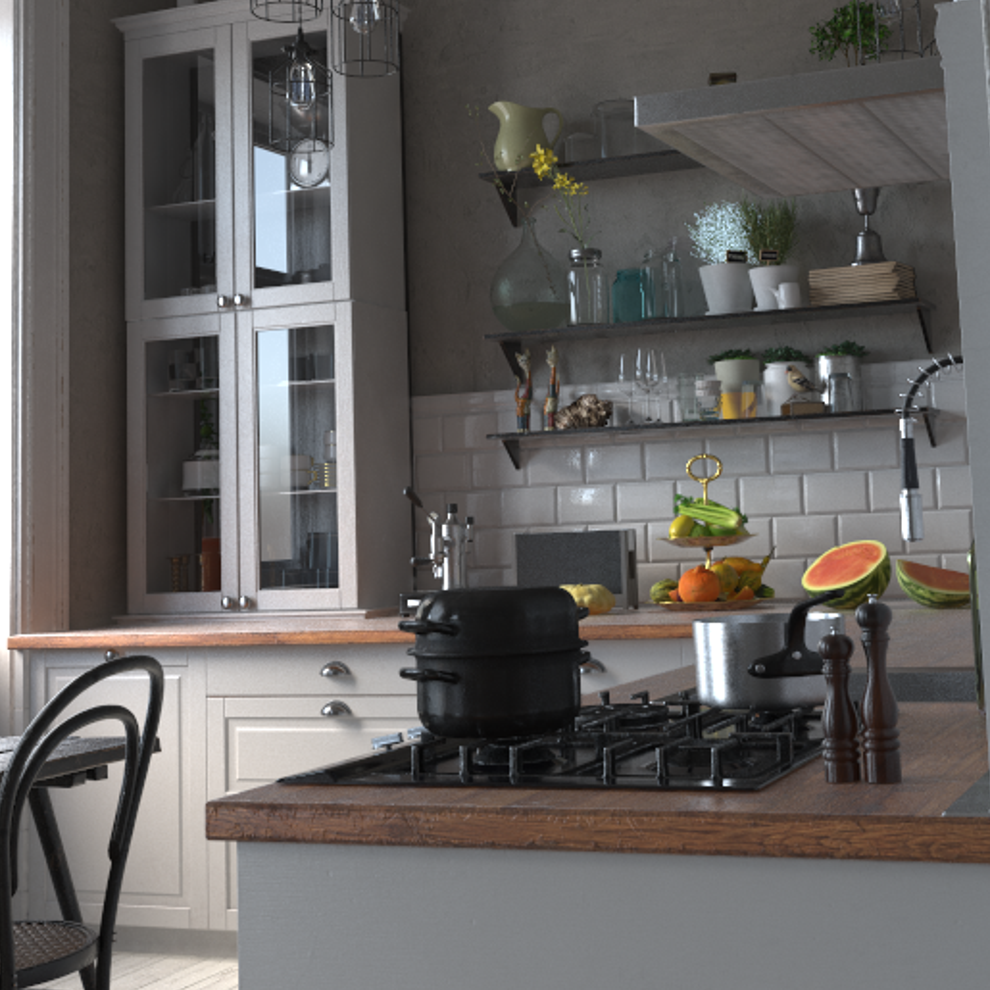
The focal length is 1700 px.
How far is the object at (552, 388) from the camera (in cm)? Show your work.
Endpoints: (555, 345), (550, 430)
Actual span ≈ 25.7 cm
Apparent span = √((555 - 550)² + (430 - 345)²) = 85 px
Depth = focal length × actual span / apparent span = 1700 × 25.7 / 85 = 514.0 cm
